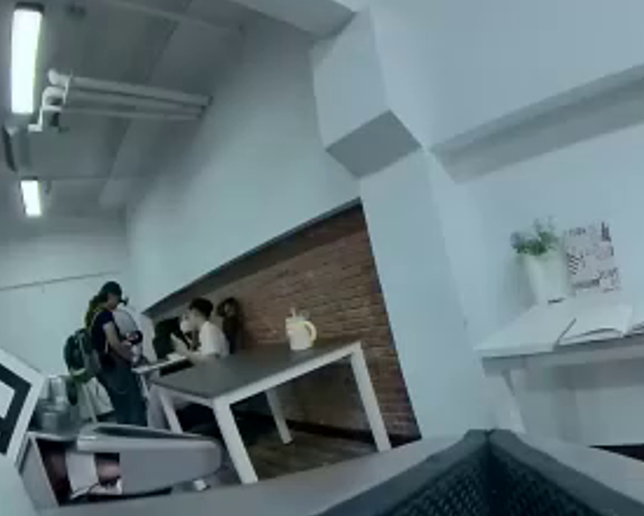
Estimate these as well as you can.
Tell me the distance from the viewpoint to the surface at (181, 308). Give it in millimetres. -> Approximately 4497 mm.
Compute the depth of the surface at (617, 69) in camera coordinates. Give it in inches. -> Somewhere near 30 in.
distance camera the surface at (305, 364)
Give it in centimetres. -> Around 162 cm.
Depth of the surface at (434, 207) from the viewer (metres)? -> 1.34 m from the camera.
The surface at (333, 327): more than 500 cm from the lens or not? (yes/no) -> no
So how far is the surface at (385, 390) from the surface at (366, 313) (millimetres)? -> I'd say 464 mm.
